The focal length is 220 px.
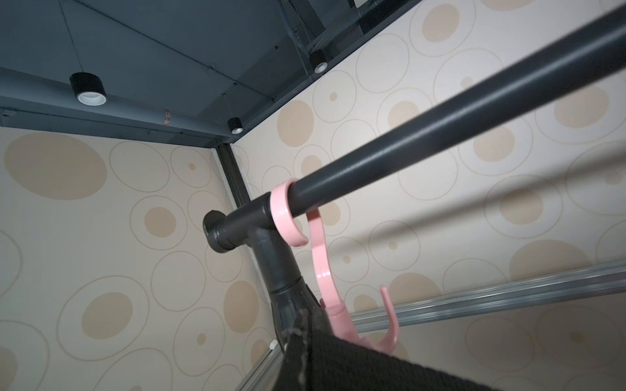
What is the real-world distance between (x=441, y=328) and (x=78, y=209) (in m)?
0.673

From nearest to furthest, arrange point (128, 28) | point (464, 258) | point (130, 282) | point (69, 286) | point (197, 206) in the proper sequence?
1. point (69, 286)
2. point (130, 282)
3. point (464, 258)
4. point (197, 206)
5. point (128, 28)

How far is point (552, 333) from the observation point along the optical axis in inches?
14.94

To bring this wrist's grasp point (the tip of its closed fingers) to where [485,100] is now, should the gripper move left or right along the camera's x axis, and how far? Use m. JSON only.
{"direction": "right", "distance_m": 0.068}

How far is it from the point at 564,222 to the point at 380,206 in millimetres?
287

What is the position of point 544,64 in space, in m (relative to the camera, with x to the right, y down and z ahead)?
(0.083, -0.043, 0.077)

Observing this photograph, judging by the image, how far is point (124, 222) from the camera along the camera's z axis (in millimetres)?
369

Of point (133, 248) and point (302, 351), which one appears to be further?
point (133, 248)

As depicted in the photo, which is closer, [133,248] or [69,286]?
[69,286]

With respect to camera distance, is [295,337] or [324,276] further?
[324,276]

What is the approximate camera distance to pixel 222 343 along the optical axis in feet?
1.446

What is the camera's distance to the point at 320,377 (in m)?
0.061

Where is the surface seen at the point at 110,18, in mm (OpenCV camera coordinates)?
(-1702, -1411, 1859)

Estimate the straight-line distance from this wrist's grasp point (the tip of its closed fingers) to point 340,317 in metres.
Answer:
0.036

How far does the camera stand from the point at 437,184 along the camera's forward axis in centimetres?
42.3

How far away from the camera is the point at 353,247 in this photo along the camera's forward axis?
50.8 cm

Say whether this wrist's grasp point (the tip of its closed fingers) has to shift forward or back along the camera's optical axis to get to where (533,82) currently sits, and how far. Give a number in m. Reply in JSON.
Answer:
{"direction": "back", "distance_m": 0.017}

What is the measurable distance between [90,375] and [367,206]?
1.629 ft

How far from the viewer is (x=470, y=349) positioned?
0.433 meters

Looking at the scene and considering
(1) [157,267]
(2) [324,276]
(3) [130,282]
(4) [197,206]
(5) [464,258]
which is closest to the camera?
(2) [324,276]

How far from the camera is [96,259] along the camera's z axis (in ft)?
1.066

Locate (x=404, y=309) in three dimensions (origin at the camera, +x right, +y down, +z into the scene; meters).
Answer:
(0.196, 0.223, 0.457)

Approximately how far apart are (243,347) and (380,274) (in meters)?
0.333

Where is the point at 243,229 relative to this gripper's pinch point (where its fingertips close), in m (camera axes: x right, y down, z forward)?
(-0.042, -0.030, 0.043)

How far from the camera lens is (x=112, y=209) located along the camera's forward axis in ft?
1.189

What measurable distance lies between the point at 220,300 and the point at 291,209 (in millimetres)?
441

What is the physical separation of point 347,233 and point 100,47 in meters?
2.863
